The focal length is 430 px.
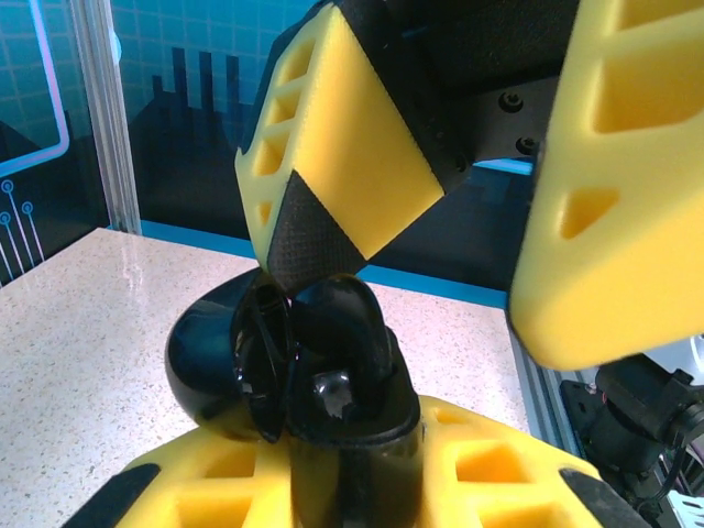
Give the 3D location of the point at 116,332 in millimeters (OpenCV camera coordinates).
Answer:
(-295, 87, 532)

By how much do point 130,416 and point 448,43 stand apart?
0.461 m

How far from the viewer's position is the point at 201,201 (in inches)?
30.29

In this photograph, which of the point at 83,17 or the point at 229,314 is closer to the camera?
the point at 229,314

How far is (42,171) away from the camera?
615 millimetres

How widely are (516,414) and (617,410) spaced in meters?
0.107

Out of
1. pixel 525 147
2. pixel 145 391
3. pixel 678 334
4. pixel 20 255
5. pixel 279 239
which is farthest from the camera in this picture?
pixel 20 255

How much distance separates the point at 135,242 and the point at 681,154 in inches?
31.01

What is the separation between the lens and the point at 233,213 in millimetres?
771

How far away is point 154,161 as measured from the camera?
0.745 metres

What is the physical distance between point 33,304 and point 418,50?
2.081 ft

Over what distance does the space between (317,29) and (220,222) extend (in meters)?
0.725

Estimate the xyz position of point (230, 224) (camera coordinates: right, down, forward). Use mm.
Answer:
(-222, -70, 782)

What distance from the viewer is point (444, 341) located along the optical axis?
1.958 feet

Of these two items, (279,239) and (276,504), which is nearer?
(276,504)

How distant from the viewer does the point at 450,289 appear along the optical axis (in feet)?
2.401

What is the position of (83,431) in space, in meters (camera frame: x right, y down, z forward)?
(-0.262, 0.164, 0.412)

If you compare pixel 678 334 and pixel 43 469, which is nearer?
pixel 678 334

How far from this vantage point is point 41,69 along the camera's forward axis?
58.2 cm

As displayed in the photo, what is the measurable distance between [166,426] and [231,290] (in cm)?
42.5

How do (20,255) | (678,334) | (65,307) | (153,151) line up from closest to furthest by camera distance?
(678,334) < (65,307) < (20,255) < (153,151)

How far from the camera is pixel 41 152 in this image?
0.607m

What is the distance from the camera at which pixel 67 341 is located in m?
0.510
